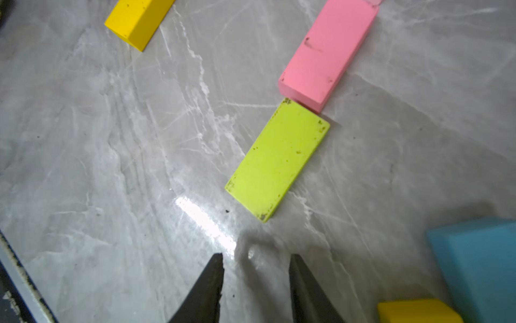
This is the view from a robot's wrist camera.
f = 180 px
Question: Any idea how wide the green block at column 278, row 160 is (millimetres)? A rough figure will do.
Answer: 30

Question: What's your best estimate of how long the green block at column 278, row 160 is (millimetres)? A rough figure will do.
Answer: 61

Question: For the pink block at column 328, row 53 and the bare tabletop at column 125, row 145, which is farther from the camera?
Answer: bare tabletop

